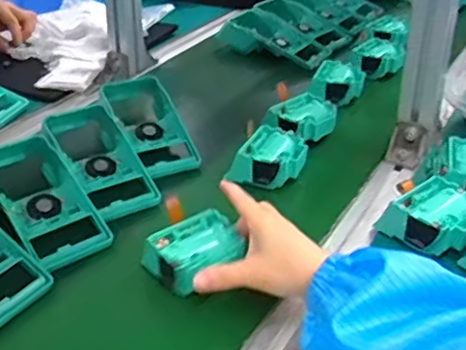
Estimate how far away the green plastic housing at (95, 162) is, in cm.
70.5
